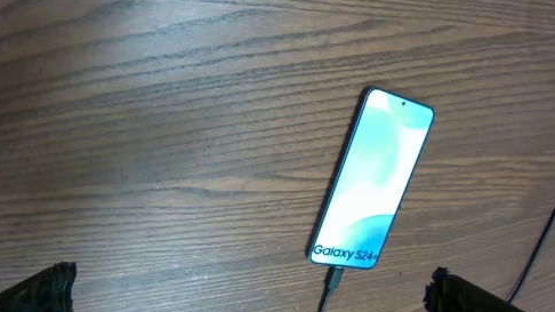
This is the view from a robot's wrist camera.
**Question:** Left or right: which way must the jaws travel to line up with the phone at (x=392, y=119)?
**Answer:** right

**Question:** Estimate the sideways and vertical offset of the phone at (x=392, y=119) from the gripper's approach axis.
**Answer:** 11.2 centimeters right and 3.4 centimeters down

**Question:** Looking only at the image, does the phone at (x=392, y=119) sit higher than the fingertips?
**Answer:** yes

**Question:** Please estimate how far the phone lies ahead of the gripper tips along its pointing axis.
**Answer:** about 22.0 centimeters

